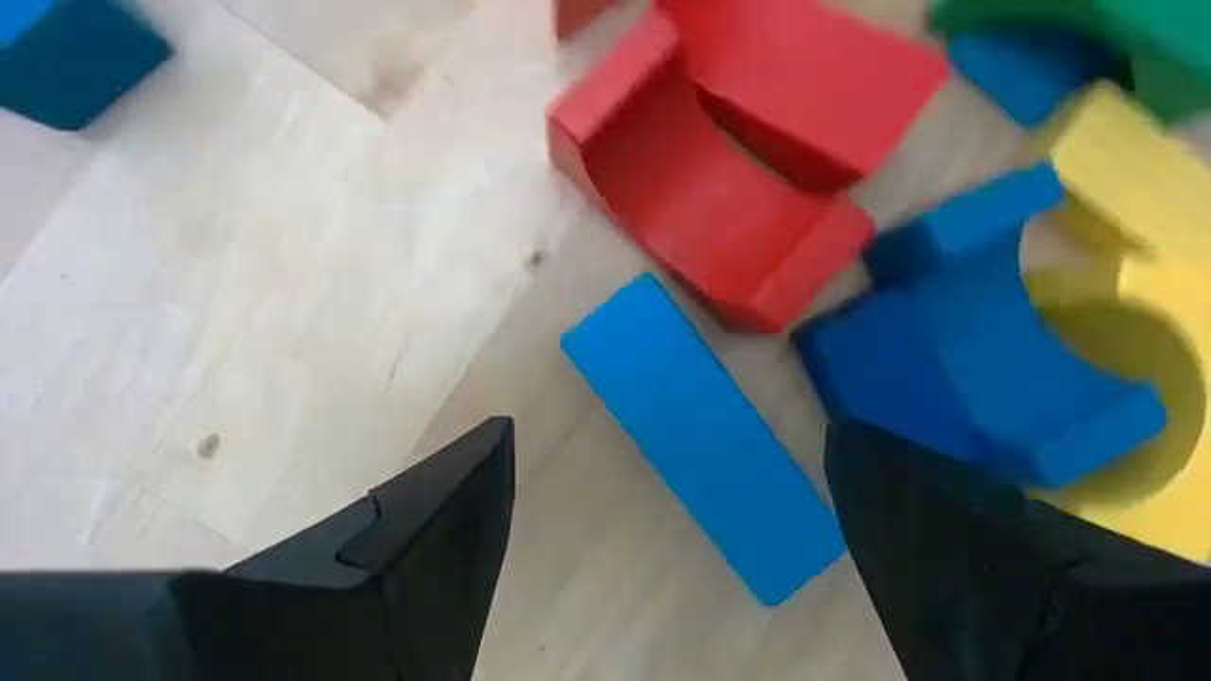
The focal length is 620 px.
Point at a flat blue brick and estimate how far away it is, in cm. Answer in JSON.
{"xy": [706, 439], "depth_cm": 12.5}
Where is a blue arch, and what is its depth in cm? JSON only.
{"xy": [977, 369], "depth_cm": 13.3}
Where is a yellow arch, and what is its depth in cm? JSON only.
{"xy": [1117, 286], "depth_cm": 12.0}
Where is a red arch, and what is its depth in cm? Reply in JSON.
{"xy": [742, 167], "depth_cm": 12.8}
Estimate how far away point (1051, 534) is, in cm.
6.3
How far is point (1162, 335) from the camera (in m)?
0.123
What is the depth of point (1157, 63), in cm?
12.3
